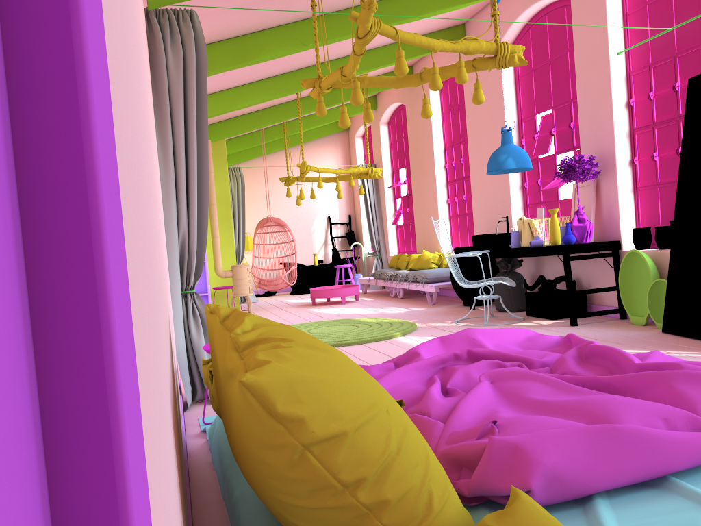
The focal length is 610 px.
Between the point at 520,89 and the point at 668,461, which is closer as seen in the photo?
the point at 668,461

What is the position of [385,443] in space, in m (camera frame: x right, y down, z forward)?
(0.08, 0.38, 1.35)

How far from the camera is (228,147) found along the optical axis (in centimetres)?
1202

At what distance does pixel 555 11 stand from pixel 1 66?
8.17 metres

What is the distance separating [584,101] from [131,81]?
22.2 feet

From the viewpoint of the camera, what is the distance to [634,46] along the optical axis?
601cm

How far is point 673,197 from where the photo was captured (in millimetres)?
5849

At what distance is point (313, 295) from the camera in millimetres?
10494

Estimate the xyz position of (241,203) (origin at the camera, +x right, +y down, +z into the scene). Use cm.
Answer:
(-224, -137, 1247)

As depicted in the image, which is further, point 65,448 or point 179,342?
point 179,342

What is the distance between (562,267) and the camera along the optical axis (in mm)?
7261

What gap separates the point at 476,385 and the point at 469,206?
7773 mm

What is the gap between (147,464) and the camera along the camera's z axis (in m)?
0.36

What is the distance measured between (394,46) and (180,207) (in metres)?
5.53

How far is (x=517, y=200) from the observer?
27.1 ft

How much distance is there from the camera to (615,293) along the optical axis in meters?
6.43

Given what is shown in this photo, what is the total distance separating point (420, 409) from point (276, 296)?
11.3m

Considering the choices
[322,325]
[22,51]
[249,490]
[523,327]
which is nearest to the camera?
[22,51]

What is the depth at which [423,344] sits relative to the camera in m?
3.02

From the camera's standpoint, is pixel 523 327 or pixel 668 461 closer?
pixel 668 461

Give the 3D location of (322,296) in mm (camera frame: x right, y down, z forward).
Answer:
(-472, 457, 10331)

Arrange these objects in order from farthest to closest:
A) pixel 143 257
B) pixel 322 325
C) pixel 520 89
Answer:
1. pixel 520 89
2. pixel 322 325
3. pixel 143 257

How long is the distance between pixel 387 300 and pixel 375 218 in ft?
10.5
